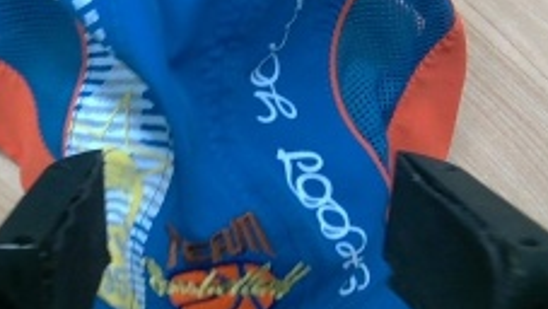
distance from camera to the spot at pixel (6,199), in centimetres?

19.5 centimetres

